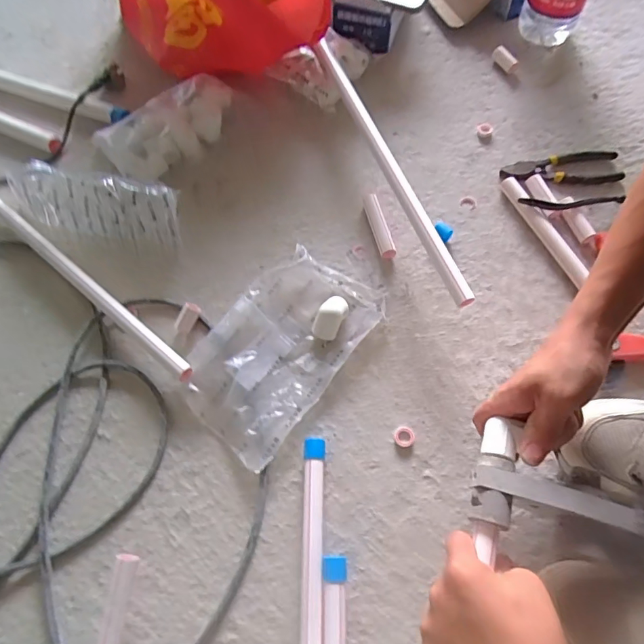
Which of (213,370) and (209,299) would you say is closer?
(213,370)

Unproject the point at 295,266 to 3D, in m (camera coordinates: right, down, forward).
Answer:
(-0.033, -0.069, 0.563)

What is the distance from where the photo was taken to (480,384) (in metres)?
0.516

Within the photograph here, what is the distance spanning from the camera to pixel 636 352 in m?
0.508

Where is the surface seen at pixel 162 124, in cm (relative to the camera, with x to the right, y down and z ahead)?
(-23.0, -28.5, 65.3)

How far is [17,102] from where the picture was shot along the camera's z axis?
74.5 cm

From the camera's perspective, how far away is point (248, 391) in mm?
517

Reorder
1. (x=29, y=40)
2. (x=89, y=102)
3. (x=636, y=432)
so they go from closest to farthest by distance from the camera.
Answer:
(x=636, y=432), (x=89, y=102), (x=29, y=40)

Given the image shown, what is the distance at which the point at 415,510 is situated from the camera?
46.7cm

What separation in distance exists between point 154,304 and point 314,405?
245 mm

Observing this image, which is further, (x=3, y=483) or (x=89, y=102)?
(x=89, y=102)

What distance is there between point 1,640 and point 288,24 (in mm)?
813

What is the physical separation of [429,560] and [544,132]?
60.1cm

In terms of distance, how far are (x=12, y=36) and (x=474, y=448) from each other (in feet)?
3.417

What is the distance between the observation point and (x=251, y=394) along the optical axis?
0.516 meters

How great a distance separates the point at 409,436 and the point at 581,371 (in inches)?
7.40

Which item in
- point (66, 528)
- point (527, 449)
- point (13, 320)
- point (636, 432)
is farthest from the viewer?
point (13, 320)

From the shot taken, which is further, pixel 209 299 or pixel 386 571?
pixel 209 299

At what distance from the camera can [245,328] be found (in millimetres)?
544

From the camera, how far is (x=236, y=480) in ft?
1.594

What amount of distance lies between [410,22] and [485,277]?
48.5 cm

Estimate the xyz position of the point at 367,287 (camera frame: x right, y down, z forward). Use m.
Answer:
(0.057, -0.044, 0.569)

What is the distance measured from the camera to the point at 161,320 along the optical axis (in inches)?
22.53
